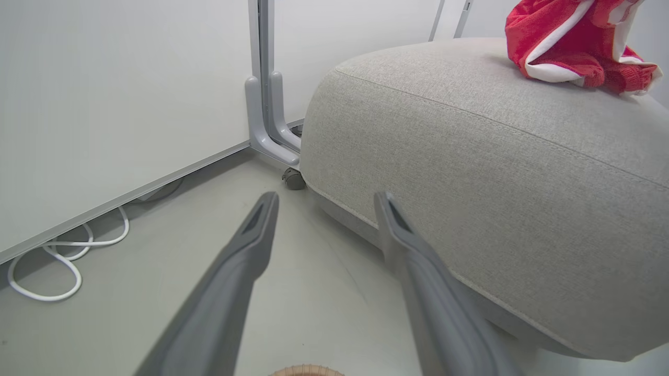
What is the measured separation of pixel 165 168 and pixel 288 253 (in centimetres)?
31.6

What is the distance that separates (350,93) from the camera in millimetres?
379

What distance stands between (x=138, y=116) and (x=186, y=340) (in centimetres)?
52.8

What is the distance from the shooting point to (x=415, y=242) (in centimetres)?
7.4

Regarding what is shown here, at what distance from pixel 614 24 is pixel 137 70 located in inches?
26.65

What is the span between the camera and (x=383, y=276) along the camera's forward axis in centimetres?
49.7

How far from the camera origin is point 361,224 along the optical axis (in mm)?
463

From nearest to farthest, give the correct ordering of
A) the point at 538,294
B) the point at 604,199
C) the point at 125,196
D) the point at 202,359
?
the point at 202,359, the point at 604,199, the point at 538,294, the point at 125,196

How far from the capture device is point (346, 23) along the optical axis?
0.794m

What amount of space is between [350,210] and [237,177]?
0.376 m

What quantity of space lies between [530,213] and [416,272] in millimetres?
283

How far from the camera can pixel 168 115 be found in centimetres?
48.9

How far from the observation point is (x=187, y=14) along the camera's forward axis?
0.438 metres

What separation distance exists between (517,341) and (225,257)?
0.528 meters

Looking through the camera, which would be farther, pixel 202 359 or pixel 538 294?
pixel 538 294

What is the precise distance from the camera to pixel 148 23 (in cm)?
39.7

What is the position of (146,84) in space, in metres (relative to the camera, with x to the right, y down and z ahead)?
(-0.331, -0.169, 0.435)

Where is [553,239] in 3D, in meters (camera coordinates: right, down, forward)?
(0.236, 0.063, 0.268)

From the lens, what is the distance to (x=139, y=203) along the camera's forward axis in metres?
0.572

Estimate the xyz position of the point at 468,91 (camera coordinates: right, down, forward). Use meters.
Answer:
(0.167, -0.113, 0.318)

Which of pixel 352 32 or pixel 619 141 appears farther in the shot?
pixel 352 32

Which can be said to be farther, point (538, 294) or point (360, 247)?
point (360, 247)

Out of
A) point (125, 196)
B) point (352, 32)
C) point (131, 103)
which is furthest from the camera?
point (352, 32)
